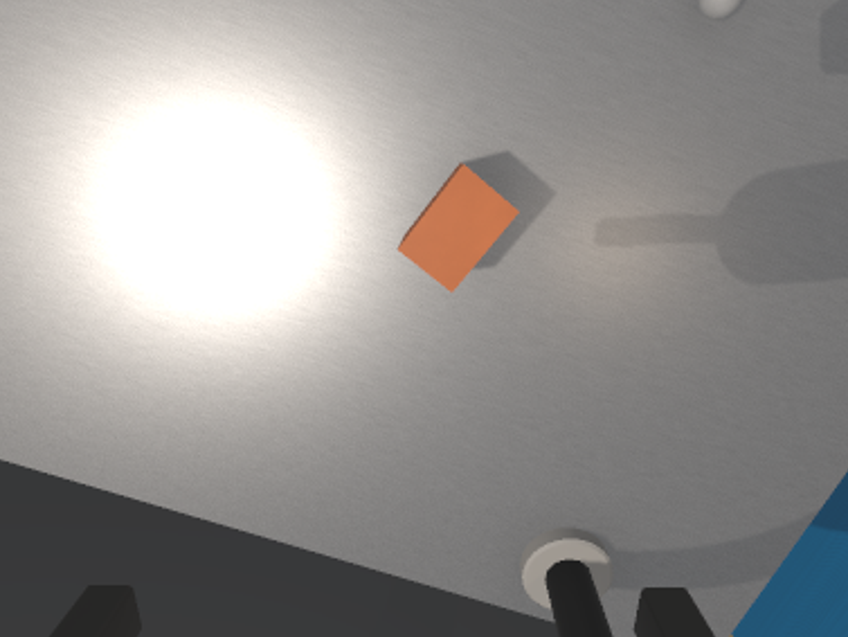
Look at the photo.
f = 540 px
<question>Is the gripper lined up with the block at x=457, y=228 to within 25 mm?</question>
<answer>Nope</answer>
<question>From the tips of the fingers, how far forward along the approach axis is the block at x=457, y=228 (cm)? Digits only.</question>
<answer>28.8</answer>
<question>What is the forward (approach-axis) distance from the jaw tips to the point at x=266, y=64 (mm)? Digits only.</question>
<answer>367</answer>
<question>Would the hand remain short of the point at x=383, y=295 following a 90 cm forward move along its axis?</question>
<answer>Nope</answer>
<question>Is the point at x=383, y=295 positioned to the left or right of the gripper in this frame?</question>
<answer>left</answer>
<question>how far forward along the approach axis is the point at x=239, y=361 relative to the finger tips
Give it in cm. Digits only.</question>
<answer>36.6</answer>
